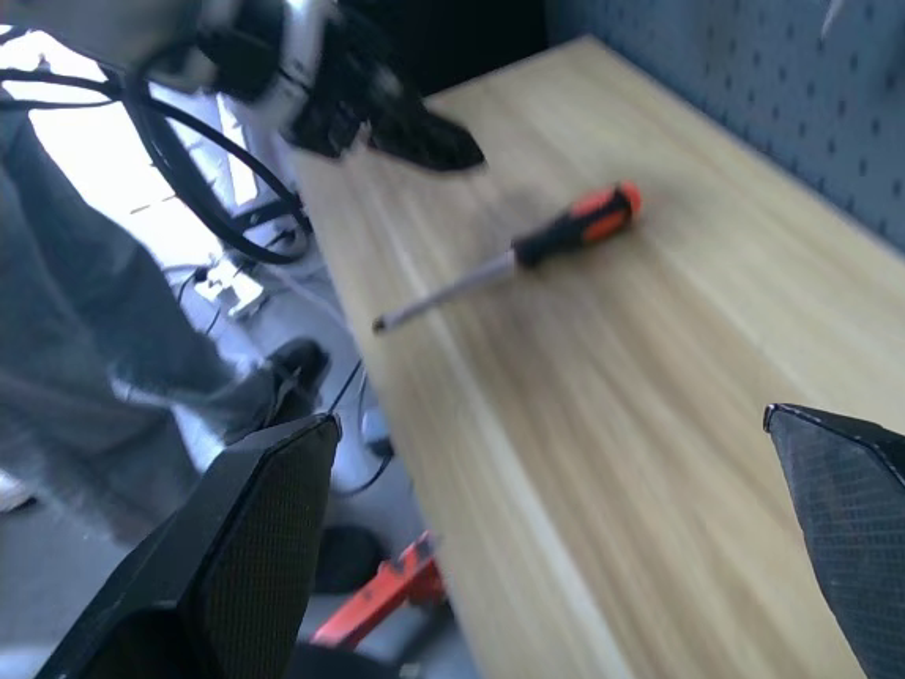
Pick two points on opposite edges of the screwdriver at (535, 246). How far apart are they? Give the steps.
True span: about 18.2 cm
Edge pixels: (372, 328), (640, 194)
Span in pixels = sqrt((640 - 372)^2 + (328 - 194)^2) = 300 px
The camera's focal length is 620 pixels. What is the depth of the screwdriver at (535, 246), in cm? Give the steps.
Distance from the camera = focal length * true span / span in pixels = 620 * 18.2 / 300 = 37.6 cm
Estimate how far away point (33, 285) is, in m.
0.624
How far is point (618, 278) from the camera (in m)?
0.361
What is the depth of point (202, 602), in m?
0.061
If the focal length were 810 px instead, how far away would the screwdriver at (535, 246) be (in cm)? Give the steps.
Distance from the camera = focal length * true span / span in pixels = 810 * 18.2 / 300 = 49.1 cm
